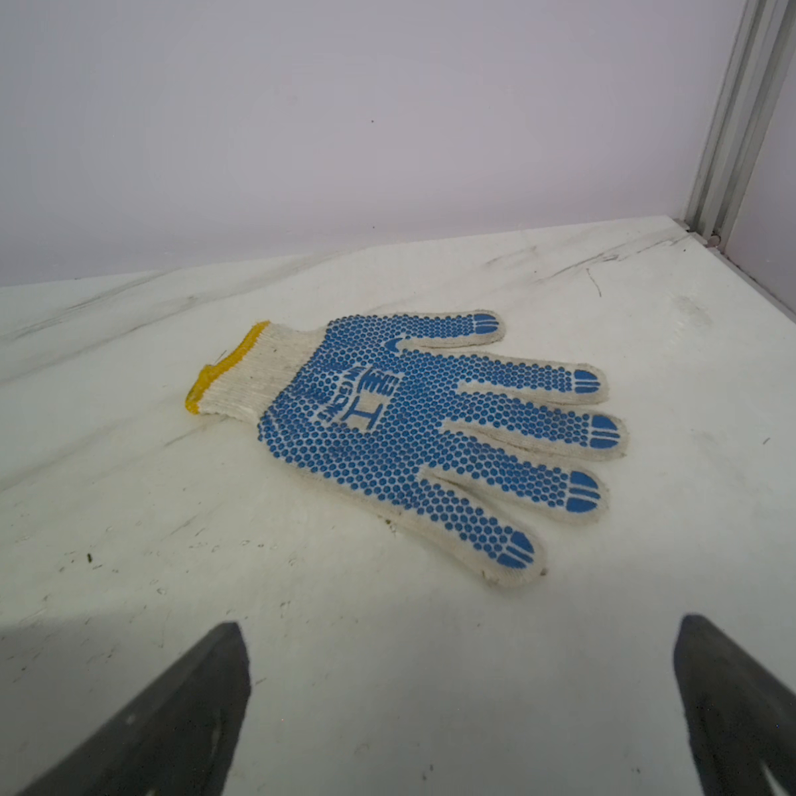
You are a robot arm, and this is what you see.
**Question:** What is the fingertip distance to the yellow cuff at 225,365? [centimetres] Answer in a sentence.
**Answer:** The yellow cuff at 225,365 is located 21.3 cm from the end effector's fingertips.

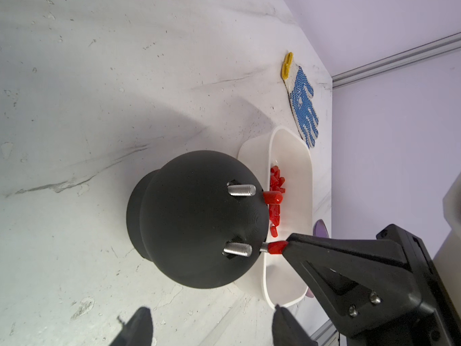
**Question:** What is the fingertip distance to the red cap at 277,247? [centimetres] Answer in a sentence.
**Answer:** The red cap at 277,247 is located 10.0 cm from the end effector's fingertips.

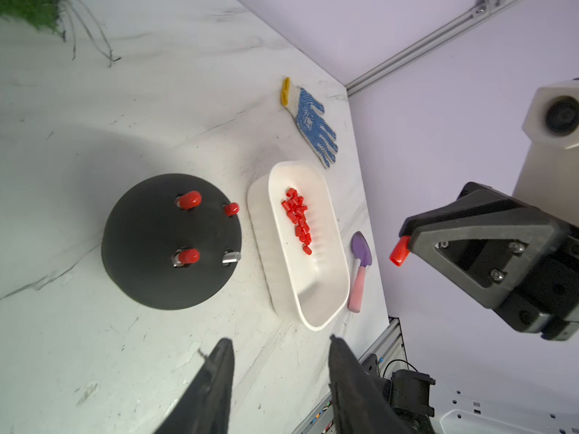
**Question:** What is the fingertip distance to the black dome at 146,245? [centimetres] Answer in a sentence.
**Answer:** The black dome at 146,245 is located 13.5 cm from the end effector's fingertips.

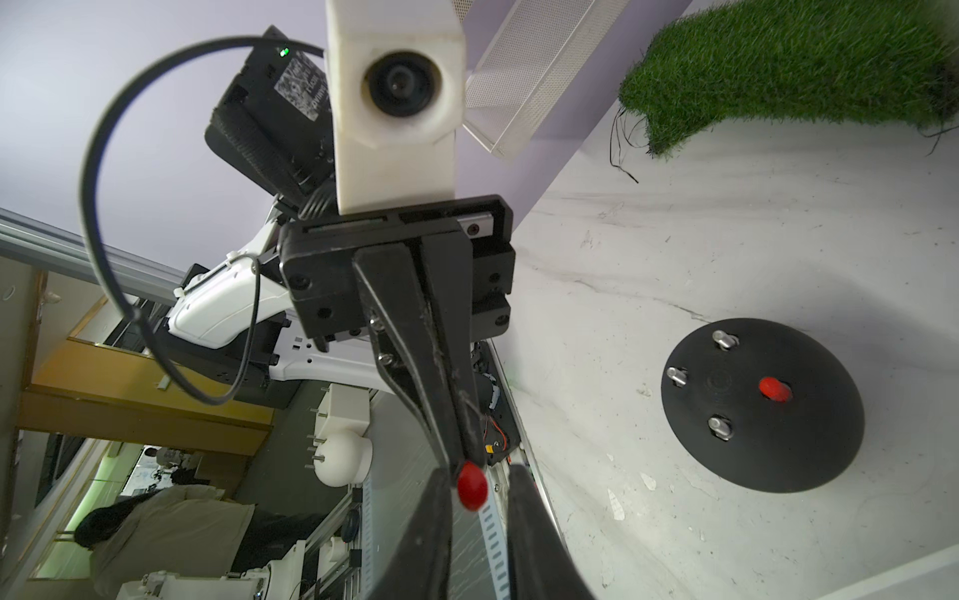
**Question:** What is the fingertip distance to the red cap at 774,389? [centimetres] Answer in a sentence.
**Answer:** The red cap at 774,389 is located 21.7 cm from the end effector's fingertips.

